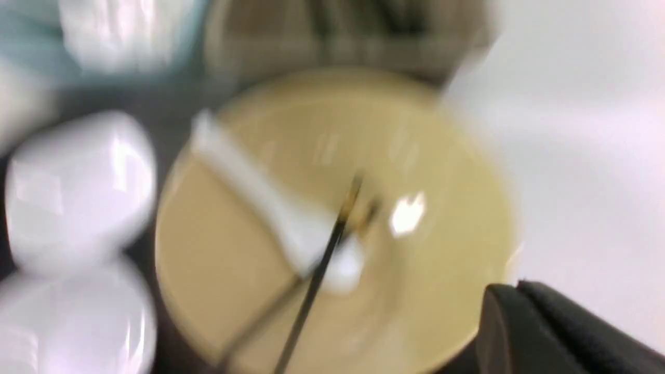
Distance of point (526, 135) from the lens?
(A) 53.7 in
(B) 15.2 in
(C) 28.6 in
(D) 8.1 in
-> (B) 15.2 in
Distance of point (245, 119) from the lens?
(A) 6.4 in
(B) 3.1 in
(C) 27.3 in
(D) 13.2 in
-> (D) 13.2 in
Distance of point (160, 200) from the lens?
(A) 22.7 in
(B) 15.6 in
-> (B) 15.6 in
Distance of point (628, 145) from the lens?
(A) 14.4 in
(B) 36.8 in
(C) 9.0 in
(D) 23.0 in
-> (A) 14.4 in
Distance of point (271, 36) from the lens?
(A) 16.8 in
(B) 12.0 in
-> (A) 16.8 in
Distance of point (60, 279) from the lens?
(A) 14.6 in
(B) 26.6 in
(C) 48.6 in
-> (A) 14.6 in
